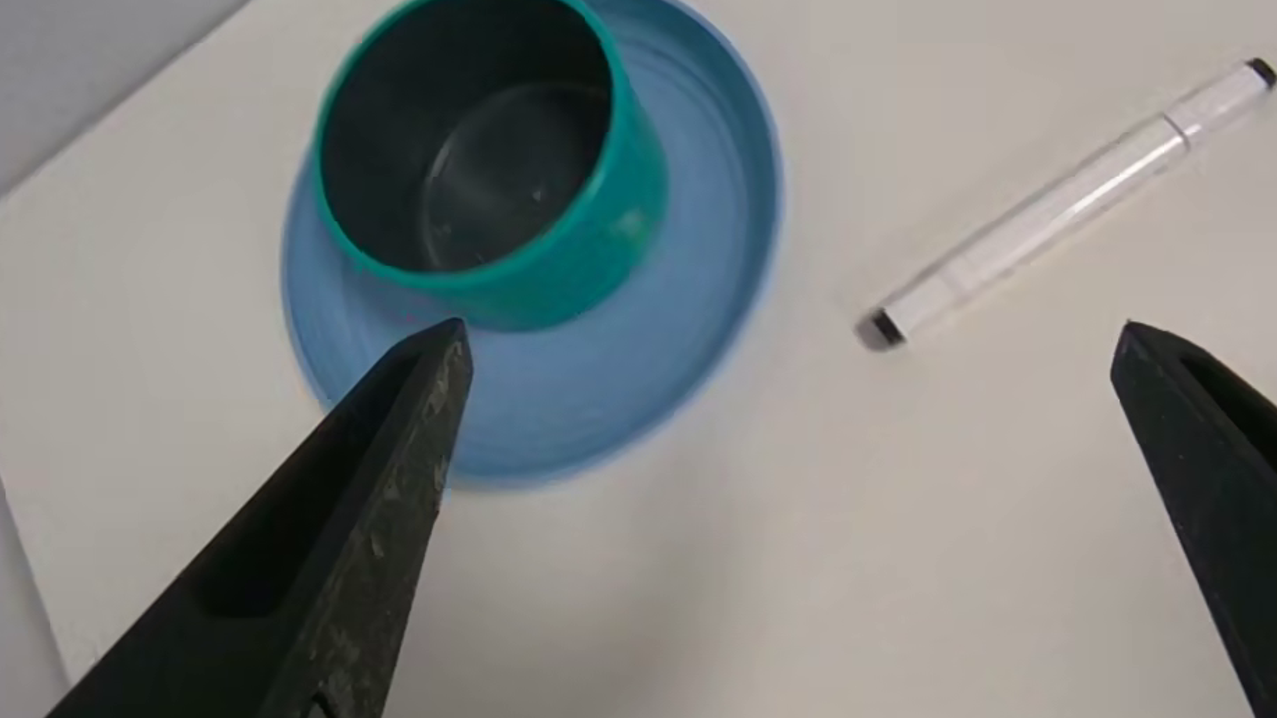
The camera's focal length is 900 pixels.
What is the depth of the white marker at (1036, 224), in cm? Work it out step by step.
Actual size ~ 16.2 cm
Edge pixels: (863, 340), (1271, 68)
Size in pixels = sqrt((1271 - 863)**2 + (340 - 68)**2) = 490 px
Distance = focal length * actual size / size in pixels = 900 * 16.2 / 490 = 29.8 cm
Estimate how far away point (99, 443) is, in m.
0.397
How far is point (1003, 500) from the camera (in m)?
0.294
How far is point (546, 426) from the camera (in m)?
0.333
